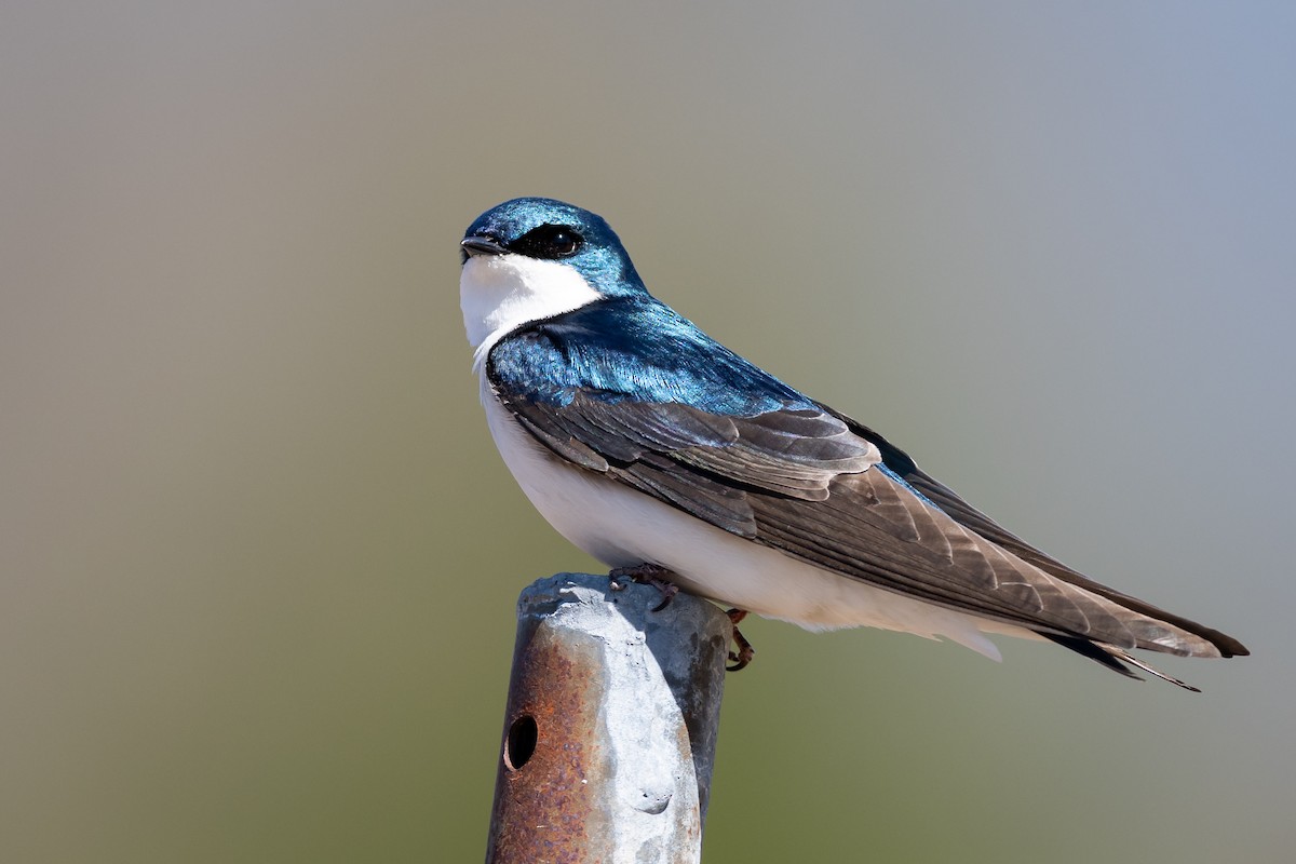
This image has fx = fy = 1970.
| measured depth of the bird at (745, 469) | 30.5 centimeters |
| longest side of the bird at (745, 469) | 13.0 centimeters |
